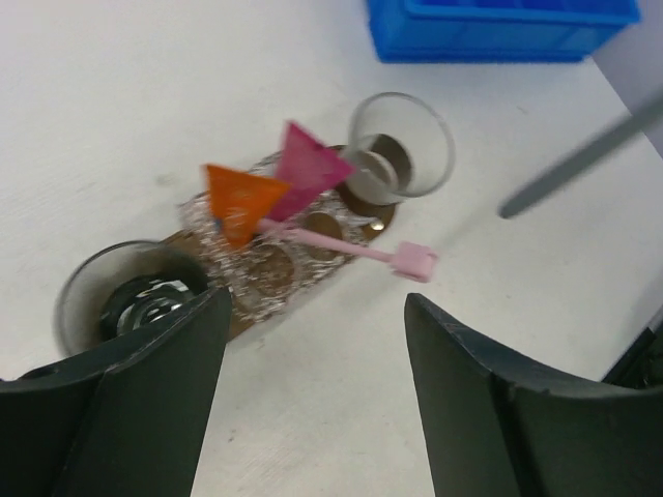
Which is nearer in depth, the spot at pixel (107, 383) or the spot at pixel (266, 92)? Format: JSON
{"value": "spot at pixel (107, 383)"}

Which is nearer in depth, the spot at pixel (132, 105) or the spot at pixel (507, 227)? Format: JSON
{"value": "spot at pixel (132, 105)"}

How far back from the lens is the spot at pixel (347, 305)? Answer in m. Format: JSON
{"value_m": 0.401}

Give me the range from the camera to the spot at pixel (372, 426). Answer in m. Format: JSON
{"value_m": 0.382}

